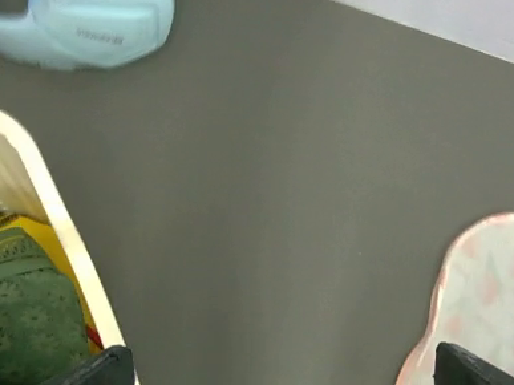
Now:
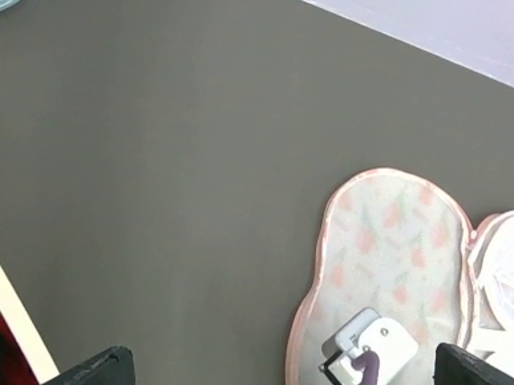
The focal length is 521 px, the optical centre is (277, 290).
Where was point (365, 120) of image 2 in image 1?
[499, 161]
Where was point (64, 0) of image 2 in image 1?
[202, 44]
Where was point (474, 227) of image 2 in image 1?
out of view
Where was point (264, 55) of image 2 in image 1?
[393, 93]
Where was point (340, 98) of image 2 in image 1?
[472, 138]
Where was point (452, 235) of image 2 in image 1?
out of view
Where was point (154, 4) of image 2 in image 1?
[286, 45]
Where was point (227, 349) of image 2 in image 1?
out of view
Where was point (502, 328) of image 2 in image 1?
out of view
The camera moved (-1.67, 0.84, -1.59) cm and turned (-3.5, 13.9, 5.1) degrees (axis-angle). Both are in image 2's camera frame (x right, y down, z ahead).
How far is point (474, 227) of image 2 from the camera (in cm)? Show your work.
Same point in image 1: out of view, so can't triangulate
Depth ≈ 61.0 cm
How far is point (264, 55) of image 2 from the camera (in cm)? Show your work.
Same point in image 1: (393, 93)
Lens distortion: small
With the camera's turn undone = (393, 93) rotated by (3.5, -13.9, -5.1) degrees = (247, 56)
Shift in x = 247 - 264 = -17 px
Pixels from centre = 247 - 277 = -30 px
Depth = (focal length × move right - pixels from centre × move ahead) / shift = (521 × (-1.67) - (-30) × (-1.59)) / (-17) = (-870.07 - 47.7) / (-17) = -917.77 / (-17) = 54.0 cm
